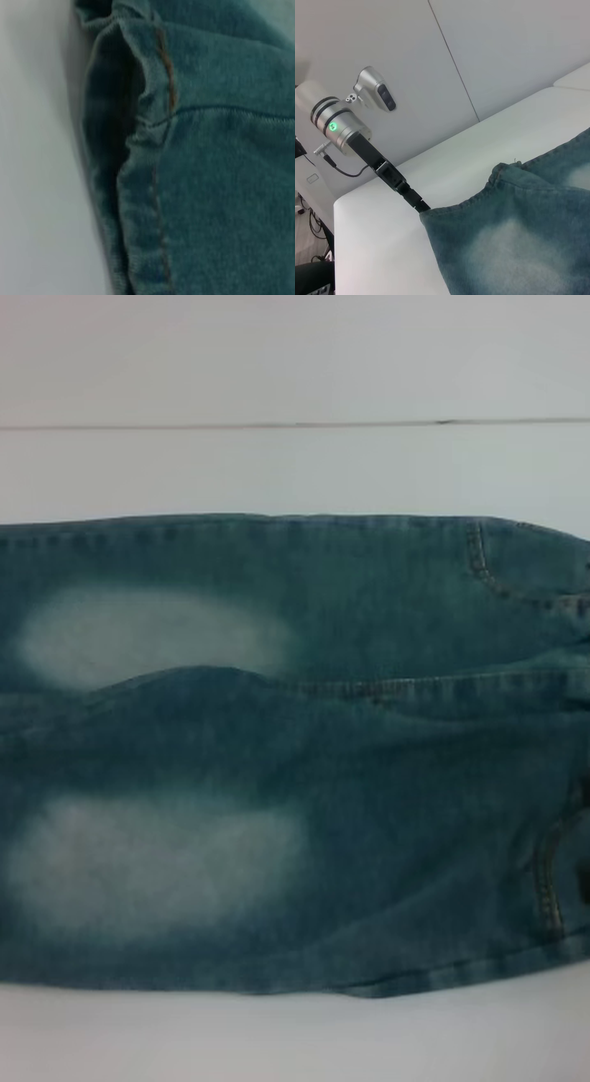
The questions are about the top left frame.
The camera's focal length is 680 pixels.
Looking at this photo, what's the depth of the stitched hem located at [153, 268]? No need to be exact. Say it as you would aloud.
Eight inches.
Let me know the depth of point [72, 147]. No need to be exact. Say it as you would aloud.
Eight inches.
If you stretched a string from the stitched hem located at [153, 268] straight to point [72, 147], how long would it be? No need to be exact. Say it as you would aloud.
Two inches.
